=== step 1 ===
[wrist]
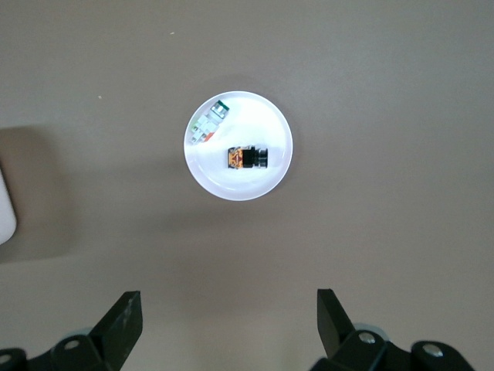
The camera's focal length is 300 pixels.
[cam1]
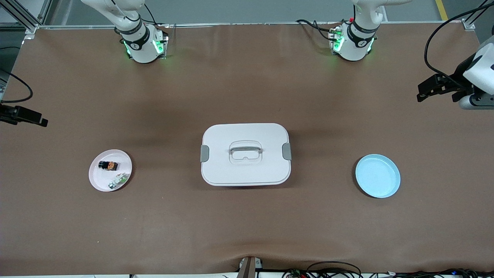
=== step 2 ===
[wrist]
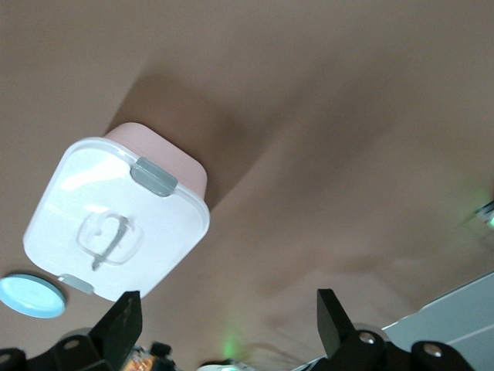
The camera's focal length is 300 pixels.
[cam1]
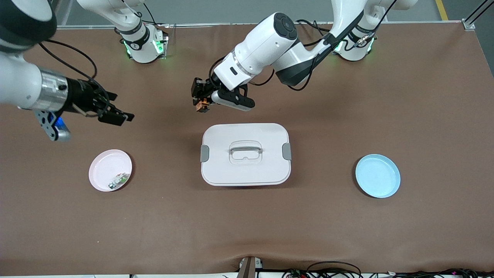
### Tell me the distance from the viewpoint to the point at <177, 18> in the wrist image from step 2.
Around 44.8 cm.

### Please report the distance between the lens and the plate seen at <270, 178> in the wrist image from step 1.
52.4 cm.

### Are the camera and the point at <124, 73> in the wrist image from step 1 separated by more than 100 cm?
No.

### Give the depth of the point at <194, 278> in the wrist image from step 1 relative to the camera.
58.3 cm.

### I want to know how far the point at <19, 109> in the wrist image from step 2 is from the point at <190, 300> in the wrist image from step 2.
It's about 60.4 cm.

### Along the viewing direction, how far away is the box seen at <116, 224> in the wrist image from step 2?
48.6 cm.

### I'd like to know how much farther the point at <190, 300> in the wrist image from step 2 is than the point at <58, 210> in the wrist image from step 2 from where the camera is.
Looks like 36.5 cm.

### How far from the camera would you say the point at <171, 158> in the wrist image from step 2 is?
I'd estimate 50.2 cm.

